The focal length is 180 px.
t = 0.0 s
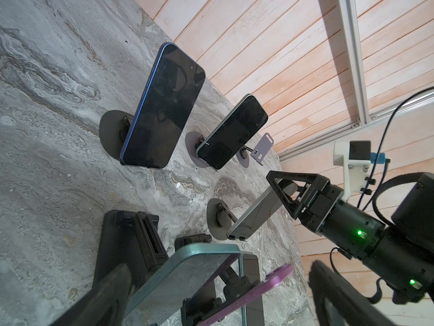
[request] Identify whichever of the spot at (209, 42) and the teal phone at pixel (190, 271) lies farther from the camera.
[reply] spot at (209, 42)
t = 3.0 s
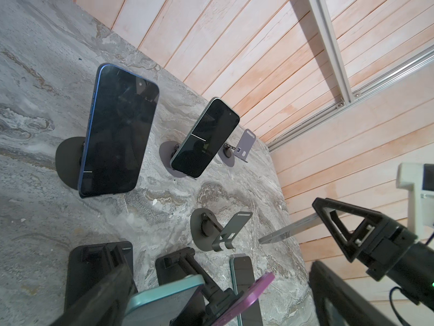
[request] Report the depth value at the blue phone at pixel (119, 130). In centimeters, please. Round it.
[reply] 21
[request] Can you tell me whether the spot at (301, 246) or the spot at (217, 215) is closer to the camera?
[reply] spot at (217, 215)
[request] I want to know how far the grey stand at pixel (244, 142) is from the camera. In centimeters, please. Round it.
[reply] 51
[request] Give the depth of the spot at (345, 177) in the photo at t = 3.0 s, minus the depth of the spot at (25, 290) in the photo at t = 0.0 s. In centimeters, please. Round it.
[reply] 54
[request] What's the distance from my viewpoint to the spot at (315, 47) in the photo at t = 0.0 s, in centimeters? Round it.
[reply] 53
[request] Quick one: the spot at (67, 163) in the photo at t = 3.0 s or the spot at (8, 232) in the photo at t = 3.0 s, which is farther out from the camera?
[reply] spot at (67, 163) in the photo at t = 3.0 s
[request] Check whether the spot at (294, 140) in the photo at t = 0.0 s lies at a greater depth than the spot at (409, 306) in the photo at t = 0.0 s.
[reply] yes
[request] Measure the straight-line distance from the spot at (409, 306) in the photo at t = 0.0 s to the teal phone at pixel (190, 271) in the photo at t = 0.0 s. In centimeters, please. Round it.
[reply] 77
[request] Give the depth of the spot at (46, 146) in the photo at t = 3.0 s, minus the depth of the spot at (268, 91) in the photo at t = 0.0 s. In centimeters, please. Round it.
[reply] -39
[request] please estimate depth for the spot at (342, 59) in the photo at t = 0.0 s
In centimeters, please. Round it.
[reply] 56
